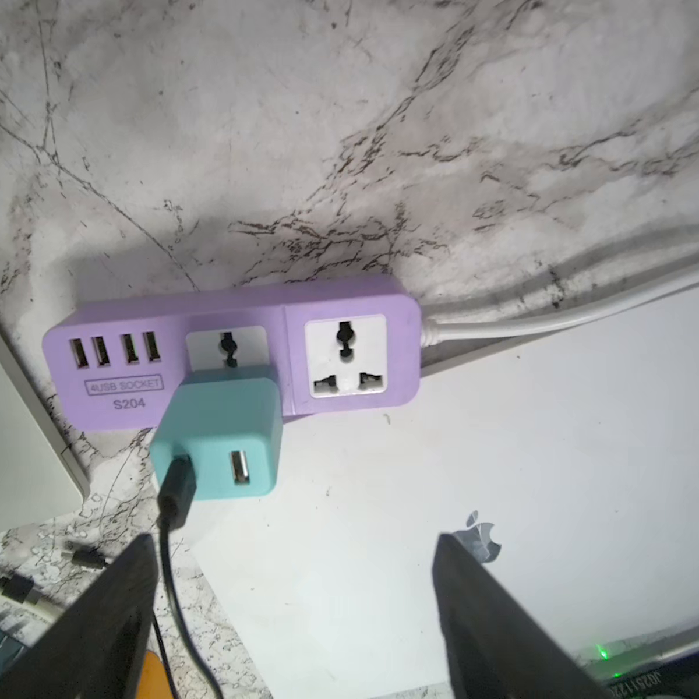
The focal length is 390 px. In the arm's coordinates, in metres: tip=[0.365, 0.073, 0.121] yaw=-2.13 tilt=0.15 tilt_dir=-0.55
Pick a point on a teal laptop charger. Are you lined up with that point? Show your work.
Teal laptop charger: at (217, 441)
Going straight down, the gripper lands at: (301, 400)
Gap right in the picture ~ -0.027 m
Gap up in the picture ~ 0.009 m (measured parallel to the ground, though from here the point appears below the landing spot)
Picture right, in the arm's axes = (cos(yaw), sin(yaw)) = (cos(-2.13), sin(-2.13)) = (-0.531, -0.848)
Picture up, in the arm's axes = (-sin(yaw), cos(yaw)) = (0.848, -0.531)
Move = gap right * picture right + gap up * picture up = -0.027 * (-0.531, -0.848) + 0.009 * (0.848, -0.531) = (0.022, 0.018) m
New position = tip + move = (0.365, 0.073) + (0.022, 0.018) = (0.387, 0.091) m
Length of the move = sqrt(0.022**2 + 0.018**2) = 0.028 m
Lined up (within 0.02 m)? 0.028 >= 0.02, so no
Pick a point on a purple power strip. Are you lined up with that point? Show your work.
Purple power strip: at (352, 315)
Going straight down, the gripper lands at: (301, 400)
Gap right in the picture ~ 0.020 m
Gap up in the picture ~ 0.037 m
Picture right, in the arm's axes = (cos(yaw), sin(yaw)) = (cos(-2.13), sin(-2.13)) = (-0.531, -0.848)
Picture up, in the arm's axes = (-sin(yaw), cos(yaw)) = (0.848, -0.531)
Move = gap right * picture right + gap up * picture up = 0.020 * (-0.531, -0.848) + 0.037 * (0.848, -0.531) = (0.021, -0.037) m
New position = tip + move = (0.365, 0.073) + (0.021, -0.037) = (0.386, 0.036) m
Length of the move = sqrt(0.021**2 + (-0.037)**2) = 0.043 m
Lined up (within 0.02 m)? 0.043 >= 0.02, so no
